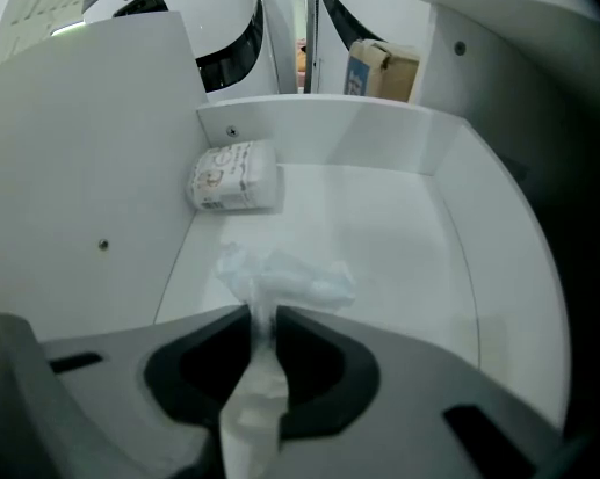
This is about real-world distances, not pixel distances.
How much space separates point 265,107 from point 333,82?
18.39 inches

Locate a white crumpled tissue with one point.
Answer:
[283,277]

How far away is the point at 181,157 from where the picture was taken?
0.436ft

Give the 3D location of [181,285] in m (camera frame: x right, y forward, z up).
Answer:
(-0.107, 0.138, -0.046)

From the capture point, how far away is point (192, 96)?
123 mm

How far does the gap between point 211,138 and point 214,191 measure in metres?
0.078

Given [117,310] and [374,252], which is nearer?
[117,310]

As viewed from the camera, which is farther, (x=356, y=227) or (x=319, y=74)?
(x=319, y=74)

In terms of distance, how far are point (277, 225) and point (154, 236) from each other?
0.111m

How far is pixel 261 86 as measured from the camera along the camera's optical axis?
1.286 ft

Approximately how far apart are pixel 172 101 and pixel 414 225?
0.258 m

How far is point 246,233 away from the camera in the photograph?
0.159 meters

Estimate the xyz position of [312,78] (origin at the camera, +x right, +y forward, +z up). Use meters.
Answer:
(0.075, 0.529, 0.621)

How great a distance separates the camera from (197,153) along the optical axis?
154mm

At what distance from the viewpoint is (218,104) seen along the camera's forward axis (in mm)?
133

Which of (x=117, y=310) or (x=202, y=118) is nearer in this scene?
(x=117, y=310)

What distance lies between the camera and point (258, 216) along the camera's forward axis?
0.166 meters

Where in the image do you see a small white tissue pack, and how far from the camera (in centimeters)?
(237,178), 13.8 centimeters

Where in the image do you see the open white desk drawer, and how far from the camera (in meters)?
(394, 216), 0.167 meters

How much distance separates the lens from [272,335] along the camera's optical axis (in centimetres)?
10.8
